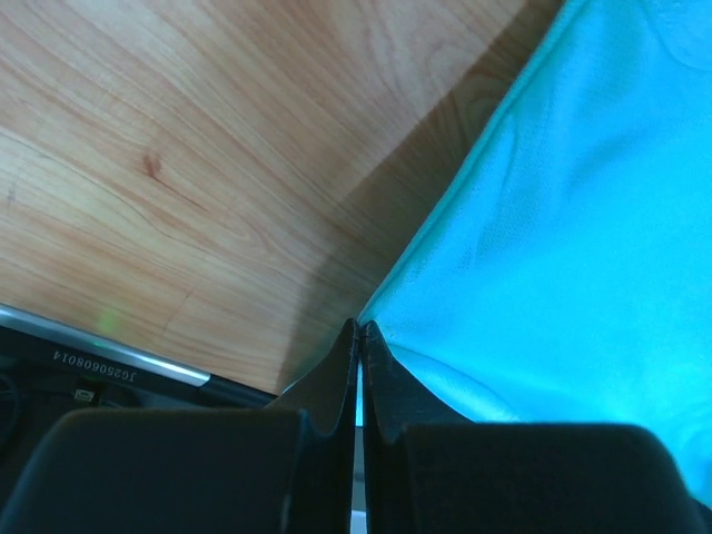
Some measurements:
Measured from the camera, is the surface at [316, 167] farther than the surface at [25, 436]? (yes/no)

no

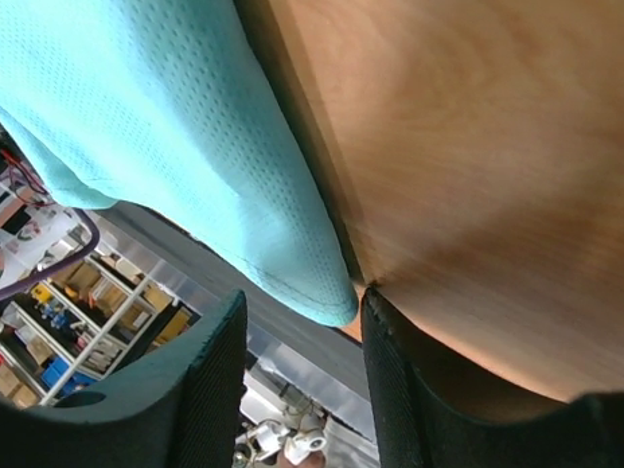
Measured from the camera, is the surface at [7, 265] farther than the surface at [401, 241]? (yes/no)

yes

